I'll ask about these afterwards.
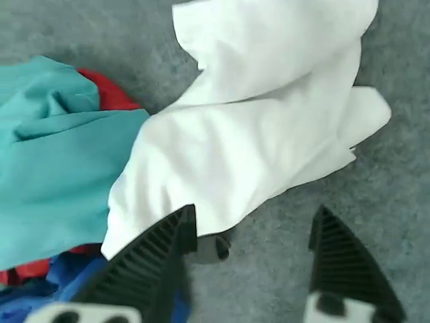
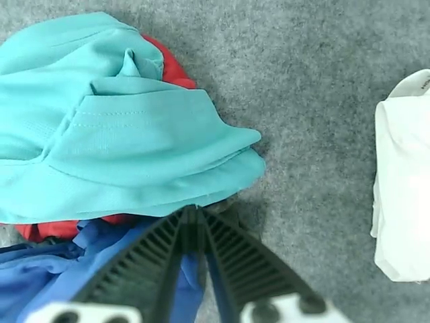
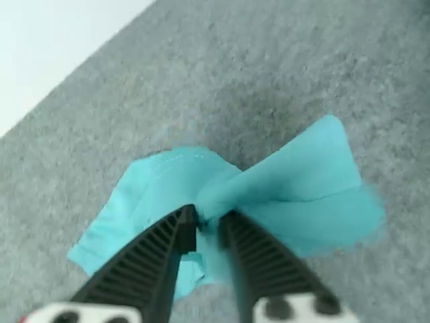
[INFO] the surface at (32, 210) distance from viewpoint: 14.6 inches.
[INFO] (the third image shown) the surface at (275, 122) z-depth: 13.1 inches.
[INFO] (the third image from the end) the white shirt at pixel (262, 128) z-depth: 8.5 inches.
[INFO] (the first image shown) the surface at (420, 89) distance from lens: 9.7 inches.
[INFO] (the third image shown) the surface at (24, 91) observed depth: 15.6 inches.
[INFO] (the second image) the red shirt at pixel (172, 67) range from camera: 8.8 inches.
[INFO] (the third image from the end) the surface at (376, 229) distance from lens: 10.1 inches.
